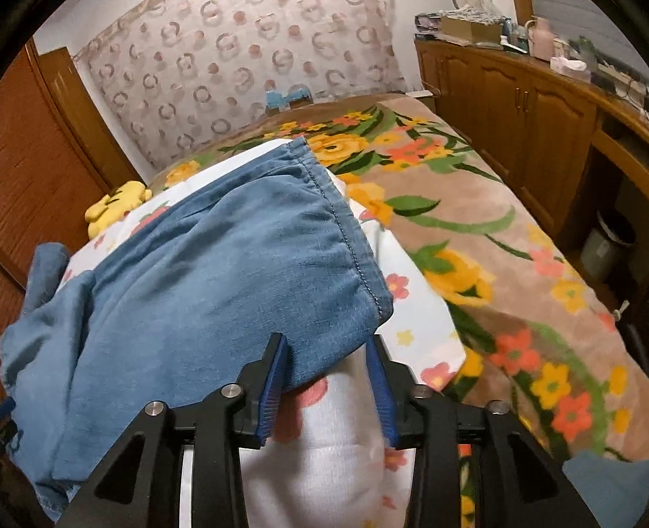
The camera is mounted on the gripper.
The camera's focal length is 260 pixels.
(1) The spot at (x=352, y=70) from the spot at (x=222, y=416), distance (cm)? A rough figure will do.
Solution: About 190 cm, straight-line.
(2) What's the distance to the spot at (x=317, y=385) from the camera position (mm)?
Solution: Roughly 124 mm from the viewpoint.
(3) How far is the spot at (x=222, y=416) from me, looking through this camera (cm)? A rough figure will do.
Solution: 6 cm from the camera.
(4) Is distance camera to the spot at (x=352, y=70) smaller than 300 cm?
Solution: yes
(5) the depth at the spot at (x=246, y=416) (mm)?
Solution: 69 mm, roughly.
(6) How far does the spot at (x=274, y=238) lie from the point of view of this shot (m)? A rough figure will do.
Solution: Roughly 0.18 m.
